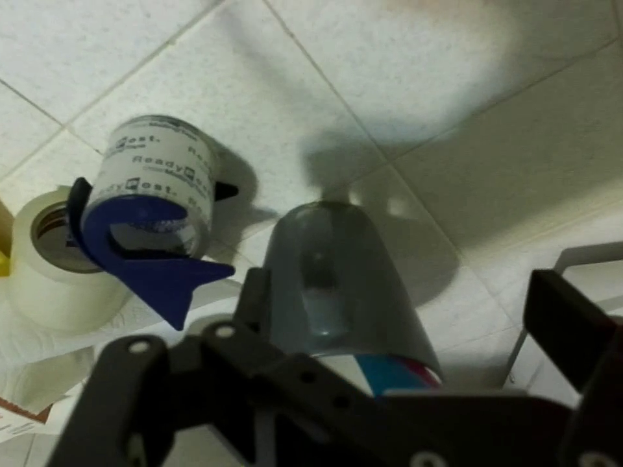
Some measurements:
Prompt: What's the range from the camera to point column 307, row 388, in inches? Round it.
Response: Roughly 3 inches from the viewpoint.

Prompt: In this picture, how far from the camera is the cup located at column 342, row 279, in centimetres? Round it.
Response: Roughly 21 centimetres.

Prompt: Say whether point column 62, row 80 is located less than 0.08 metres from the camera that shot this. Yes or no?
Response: No

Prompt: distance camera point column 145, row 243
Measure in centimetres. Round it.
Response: Around 21 centimetres.

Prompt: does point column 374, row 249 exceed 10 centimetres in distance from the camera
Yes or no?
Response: Yes

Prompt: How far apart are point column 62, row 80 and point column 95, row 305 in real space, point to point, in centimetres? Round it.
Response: Just about 11 centimetres.

